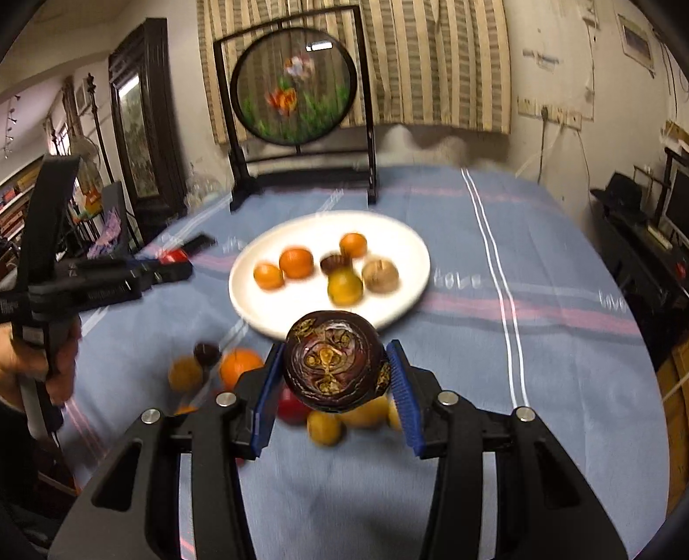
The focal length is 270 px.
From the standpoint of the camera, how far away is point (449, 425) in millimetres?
62

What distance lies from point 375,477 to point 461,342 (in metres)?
0.154

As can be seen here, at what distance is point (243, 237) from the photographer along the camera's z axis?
0.476 metres

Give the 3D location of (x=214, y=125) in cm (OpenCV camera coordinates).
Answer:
(-69.7, -83.7, 116.1)

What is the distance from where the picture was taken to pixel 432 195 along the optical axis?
0.523 meters

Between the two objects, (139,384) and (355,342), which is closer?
(355,342)

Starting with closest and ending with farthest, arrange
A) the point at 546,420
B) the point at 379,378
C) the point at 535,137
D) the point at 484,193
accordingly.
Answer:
the point at 379,378 < the point at 546,420 < the point at 484,193 < the point at 535,137

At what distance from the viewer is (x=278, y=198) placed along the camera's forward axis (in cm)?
61.8

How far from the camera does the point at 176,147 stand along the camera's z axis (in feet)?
4.325

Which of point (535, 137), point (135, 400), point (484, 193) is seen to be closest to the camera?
point (135, 400)

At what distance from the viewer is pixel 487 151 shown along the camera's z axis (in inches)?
37.99

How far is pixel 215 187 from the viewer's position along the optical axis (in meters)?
1.465

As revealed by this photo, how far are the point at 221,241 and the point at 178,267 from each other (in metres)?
0.317

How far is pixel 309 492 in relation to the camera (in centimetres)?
15.5

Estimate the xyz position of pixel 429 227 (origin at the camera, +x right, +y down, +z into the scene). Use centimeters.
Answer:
(14.0, -8.6, 42.7)

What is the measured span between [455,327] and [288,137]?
21.09 inches

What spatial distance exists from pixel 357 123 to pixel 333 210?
2.130 feet

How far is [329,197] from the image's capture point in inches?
23.34

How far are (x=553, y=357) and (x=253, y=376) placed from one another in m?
0.278

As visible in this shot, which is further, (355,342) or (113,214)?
(113,214)

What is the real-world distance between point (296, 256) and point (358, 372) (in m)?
0.255

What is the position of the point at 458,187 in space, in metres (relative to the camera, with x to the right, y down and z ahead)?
(0.256, -0.205, 0.540)

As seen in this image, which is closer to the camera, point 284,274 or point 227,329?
point 227,329
